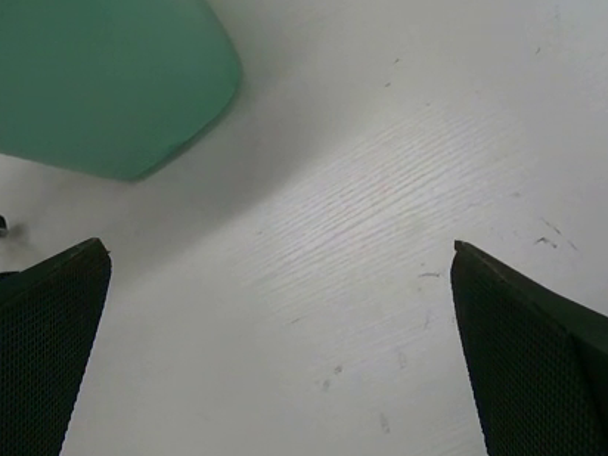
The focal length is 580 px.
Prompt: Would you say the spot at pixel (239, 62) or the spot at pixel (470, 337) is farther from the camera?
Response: spot at pixel (239, 62)

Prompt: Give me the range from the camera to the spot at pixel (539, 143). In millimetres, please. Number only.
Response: 425

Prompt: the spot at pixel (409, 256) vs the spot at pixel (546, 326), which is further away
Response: spot at pixel (409, 256)

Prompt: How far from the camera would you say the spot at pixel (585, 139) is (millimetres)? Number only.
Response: 414

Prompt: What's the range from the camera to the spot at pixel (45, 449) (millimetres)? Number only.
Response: 117

